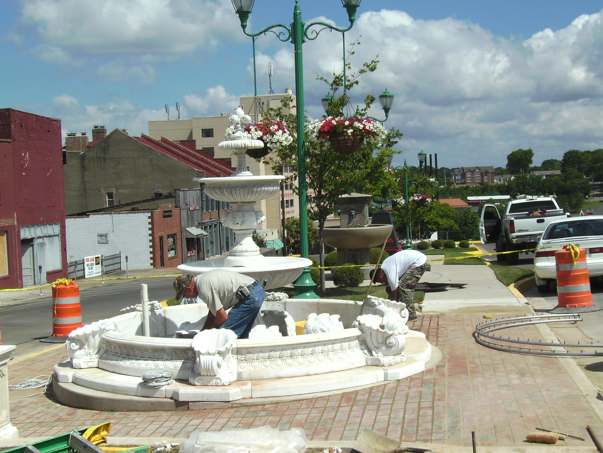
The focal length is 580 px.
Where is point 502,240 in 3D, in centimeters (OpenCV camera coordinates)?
(704, 50, 2025)

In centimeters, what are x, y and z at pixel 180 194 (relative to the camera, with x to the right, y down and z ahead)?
(-795, -213, 3812)

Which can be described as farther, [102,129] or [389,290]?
[102,129]

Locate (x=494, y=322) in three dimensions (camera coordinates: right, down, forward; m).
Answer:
(2.97, 1.47, 8.91)

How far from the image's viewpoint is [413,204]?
29016 millimetres

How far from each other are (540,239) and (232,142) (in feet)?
27.6

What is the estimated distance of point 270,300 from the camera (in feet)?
29.0

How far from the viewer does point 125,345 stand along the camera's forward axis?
630 cm

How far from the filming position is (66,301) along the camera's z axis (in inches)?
422

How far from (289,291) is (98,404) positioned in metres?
9.38

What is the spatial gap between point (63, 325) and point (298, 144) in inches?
220

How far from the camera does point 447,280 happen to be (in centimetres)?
1534

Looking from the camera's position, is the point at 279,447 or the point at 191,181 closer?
the point at 279,447

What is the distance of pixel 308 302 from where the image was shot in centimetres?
871

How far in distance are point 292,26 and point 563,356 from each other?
760 cm

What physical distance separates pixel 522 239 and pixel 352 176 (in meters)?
6.77

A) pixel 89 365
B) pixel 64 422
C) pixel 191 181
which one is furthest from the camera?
pixel 191 181

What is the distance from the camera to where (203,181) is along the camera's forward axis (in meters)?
8.36

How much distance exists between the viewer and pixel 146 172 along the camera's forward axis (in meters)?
41.6

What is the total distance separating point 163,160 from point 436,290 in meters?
31.1

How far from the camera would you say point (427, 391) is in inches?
225

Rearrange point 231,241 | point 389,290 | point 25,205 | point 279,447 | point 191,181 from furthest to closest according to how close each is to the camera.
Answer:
point 231,241
point 191,181
point 25,205
point 389,290
point 279,447

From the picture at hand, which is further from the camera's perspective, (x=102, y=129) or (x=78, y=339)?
(x=102, y=129)
